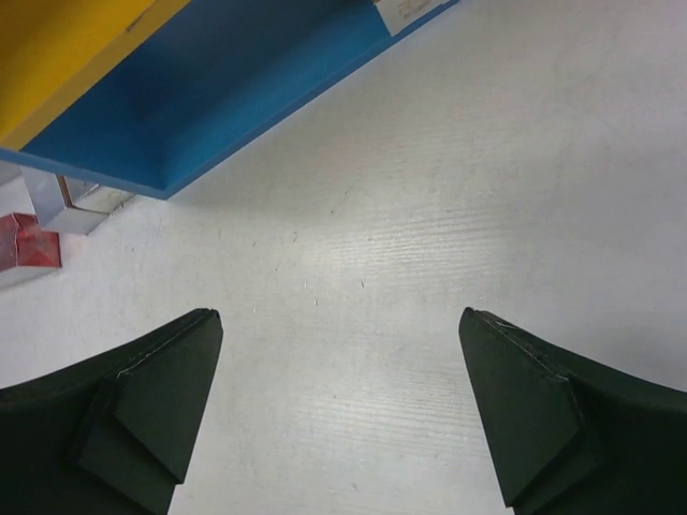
fingers to the lowest yellow board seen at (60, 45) forward along the gripper's pointing direction	6.0 inches.
the lowest yellow board left/right of gripper	Left.
